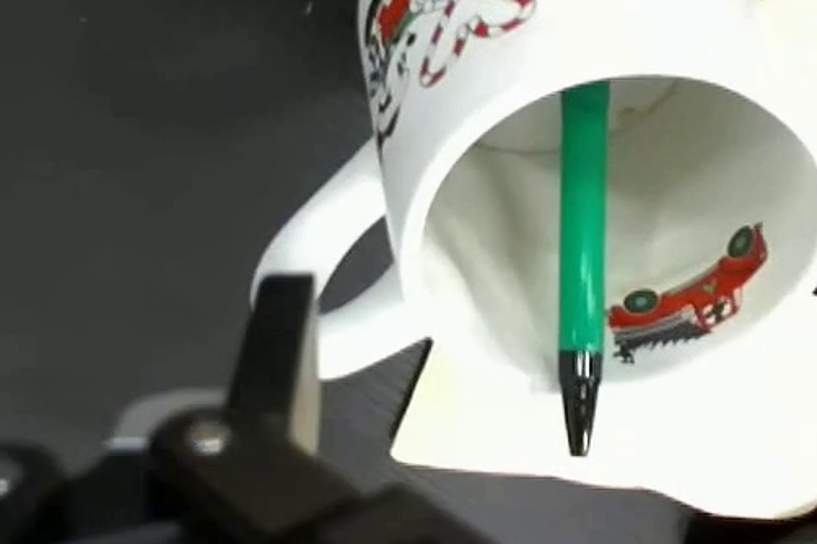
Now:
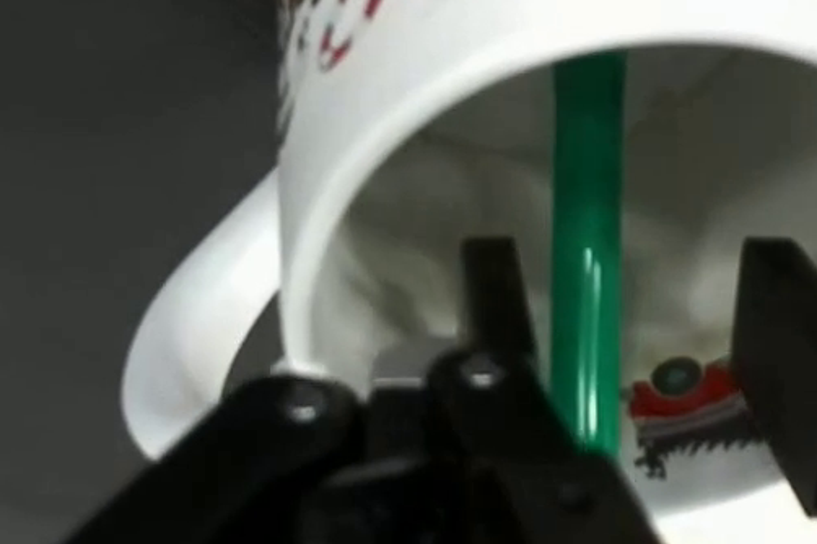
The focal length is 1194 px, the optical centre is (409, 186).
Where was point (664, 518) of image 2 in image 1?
[626, 386]
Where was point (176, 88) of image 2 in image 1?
[268, 99]
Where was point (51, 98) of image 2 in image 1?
[173, 105]
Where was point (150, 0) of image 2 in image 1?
[256, 34]
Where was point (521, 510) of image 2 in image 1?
on the gripper
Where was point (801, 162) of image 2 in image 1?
[725, 156]
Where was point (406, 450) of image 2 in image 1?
on the gripper
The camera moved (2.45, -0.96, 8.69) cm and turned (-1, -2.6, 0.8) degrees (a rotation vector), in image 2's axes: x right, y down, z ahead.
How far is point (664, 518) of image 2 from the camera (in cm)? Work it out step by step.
Same point in image 1: (626, 386)
Lens distortion: small
Without the rotation = (626, 386) rotated by (1, 2.6, -0.8) degrees = (684, 363)
Disparity in y = 363 − 518 = -155 px
Pixels from centre = 363 − 186 = 177 px
Depth = (focal length × move down − pixels from centre × move ahead) ÷ disparity = (1194 × (-0.96) − 177 × 8.69) ÷ (-155) = (-1146.24 − 1538.13) ÷ (-155) = -2684.37 ÷ (-155) = 17.3 cm
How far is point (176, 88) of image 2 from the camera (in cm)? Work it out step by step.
Same point in image 1: (268, 99)
Lens distortion: small
Without the rotation = (268, 99) rotated by (1, 2.6, -0.8) degrees = (321, 80)
Disparity in x = 321 − 176 = 145 px
Pixels from centre = 321 − 409 = -88 px
Depth = (focal length × move right − pixels from centre × move ahead) ÷ disparity = (1194 × 2.45 − (-88) × 8.69) ÷ 145 = (2925.3 − (-764.72)) ÷ 145 = 3690.02 ÷ 145 = 25.4 cm
